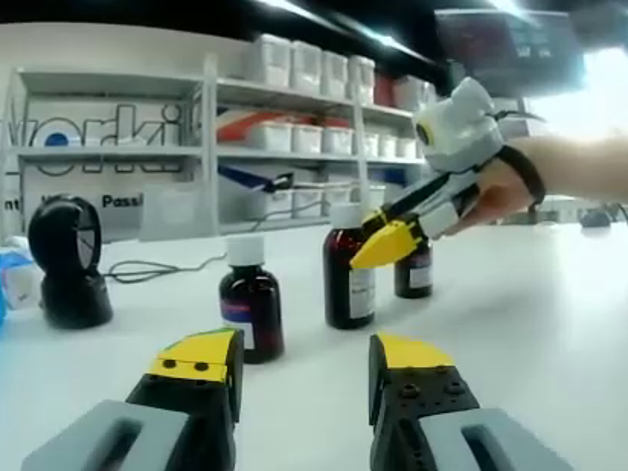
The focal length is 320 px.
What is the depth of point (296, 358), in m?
0.23
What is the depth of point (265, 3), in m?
2.40
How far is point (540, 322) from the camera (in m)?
0.21
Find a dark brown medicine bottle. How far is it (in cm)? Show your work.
Position in the image: (249, 290)
Opposite edges: (221, 301), (279, 297)
Span in pixels = √((279 − 221)² + (301 − 297)²) = 58 px
Actual span ≈ 4.2 cm
Distance from the camera = focal length × actual span / span in pixels = 320 × 4.2 / 58 = 23.2 cm
